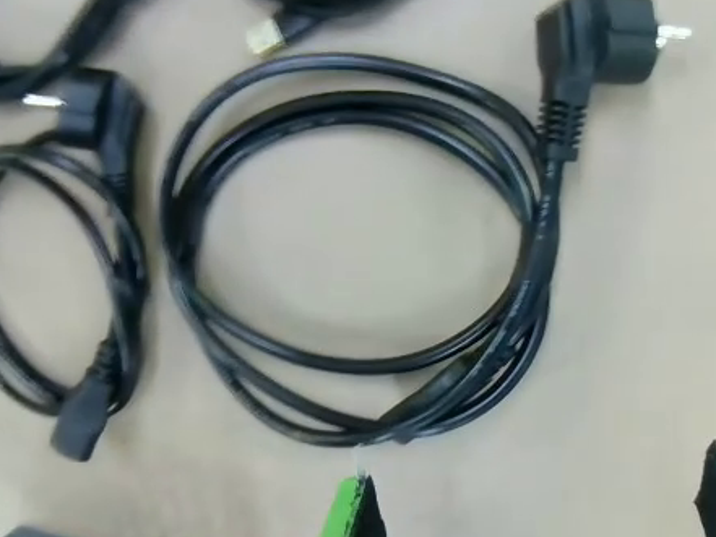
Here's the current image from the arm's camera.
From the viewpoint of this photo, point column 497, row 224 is 0.22 metres away.
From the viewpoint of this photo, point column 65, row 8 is 0.26 metres away.
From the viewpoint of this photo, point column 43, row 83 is 0.26 metres away.
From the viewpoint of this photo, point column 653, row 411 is 0.21 metres away.
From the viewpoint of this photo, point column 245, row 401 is 0.24 metres away.
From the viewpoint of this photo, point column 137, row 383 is 0.28 metres away.
